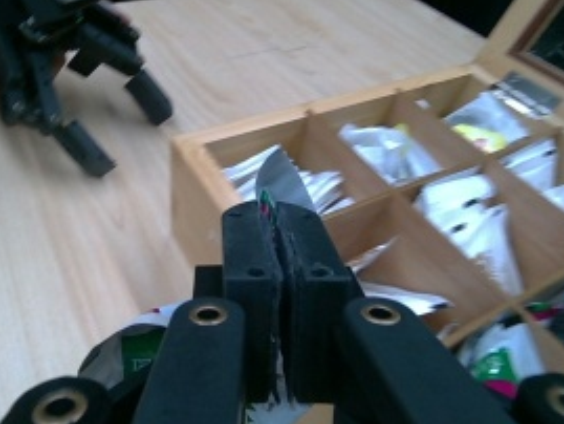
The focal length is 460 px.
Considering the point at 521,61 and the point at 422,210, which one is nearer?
the point at 422,210

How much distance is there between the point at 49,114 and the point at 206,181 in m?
0.131

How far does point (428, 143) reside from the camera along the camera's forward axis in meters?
0.285

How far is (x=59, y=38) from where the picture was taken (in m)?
0.284

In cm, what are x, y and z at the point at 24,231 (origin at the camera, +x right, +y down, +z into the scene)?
(-15.6, 1.2, 26.0)

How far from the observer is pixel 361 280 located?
10.26 inches

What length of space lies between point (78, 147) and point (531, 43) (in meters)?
0.303

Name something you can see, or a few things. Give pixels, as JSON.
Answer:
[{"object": "small silvery foil sachet", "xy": [282, 181]}]

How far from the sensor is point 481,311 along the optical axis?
7.85 inches

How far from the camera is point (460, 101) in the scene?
33.5cm

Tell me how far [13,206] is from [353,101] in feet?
0.727

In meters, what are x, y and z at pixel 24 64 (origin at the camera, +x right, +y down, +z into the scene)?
(-0.161, -0.092, 0.266)

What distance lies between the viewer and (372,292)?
23.4cm

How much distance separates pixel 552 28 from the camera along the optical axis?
1.017 feet

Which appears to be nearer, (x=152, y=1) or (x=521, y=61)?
(x=521, y=61)

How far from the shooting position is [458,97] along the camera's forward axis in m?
0.331

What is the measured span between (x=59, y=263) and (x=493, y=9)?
5.259ft

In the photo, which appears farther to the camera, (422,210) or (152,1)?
(152,1)
